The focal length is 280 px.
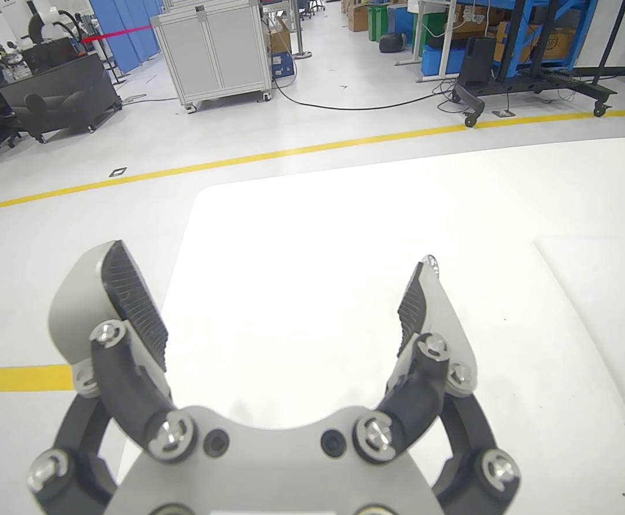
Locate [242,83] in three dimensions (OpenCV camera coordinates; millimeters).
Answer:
(-665, -1678, 2554)

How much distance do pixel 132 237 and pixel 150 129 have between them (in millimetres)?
1661

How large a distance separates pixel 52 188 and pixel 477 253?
2734 millimetres

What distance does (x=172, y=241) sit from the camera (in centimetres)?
134.7

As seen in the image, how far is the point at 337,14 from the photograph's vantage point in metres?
6.036

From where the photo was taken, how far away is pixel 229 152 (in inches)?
77.00

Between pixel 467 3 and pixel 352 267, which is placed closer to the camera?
pixel 352 267

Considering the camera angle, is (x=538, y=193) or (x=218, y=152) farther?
(x=218, y=152)

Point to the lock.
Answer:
(431, 262)

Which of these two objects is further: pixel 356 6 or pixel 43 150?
pixel 356 6

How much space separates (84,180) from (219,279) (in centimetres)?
235.4

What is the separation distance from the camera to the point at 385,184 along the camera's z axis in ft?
1.328

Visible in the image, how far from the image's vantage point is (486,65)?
1875mm

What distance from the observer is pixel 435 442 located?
201 mm

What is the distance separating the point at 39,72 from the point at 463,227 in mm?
3959

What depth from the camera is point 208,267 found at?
1.043ft

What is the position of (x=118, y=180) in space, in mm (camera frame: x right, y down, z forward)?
(-1390, -553, 1821)

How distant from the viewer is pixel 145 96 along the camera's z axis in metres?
3.307
